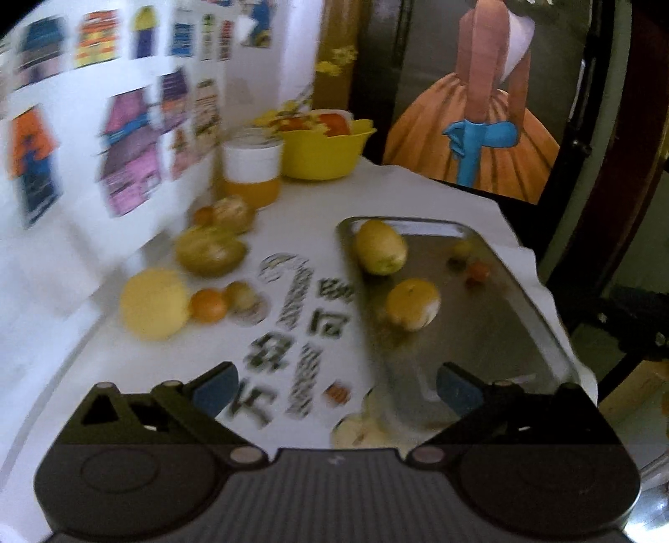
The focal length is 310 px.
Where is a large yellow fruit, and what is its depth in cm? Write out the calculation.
Location: (381, 249)
Endpoints: (358, 230), (400, 268)
Size in pixels = sqrt((400 - 358)**2 + (268 - 230)**2) = 57 px
True size ~ 5.8 cm
Depth = focal length * true size / size in pixels = 310 * 5.8 / 57 = 31.5 cm
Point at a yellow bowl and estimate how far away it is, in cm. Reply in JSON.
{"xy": [312, 155], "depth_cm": 44.4}
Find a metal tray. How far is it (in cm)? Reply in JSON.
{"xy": [488, 328], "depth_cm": 29.0}
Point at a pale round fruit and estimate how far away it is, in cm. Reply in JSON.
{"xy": [154, 296], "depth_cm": 20.5}
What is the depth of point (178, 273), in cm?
29.2
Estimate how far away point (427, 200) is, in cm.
51.8
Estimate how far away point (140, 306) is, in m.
0.200
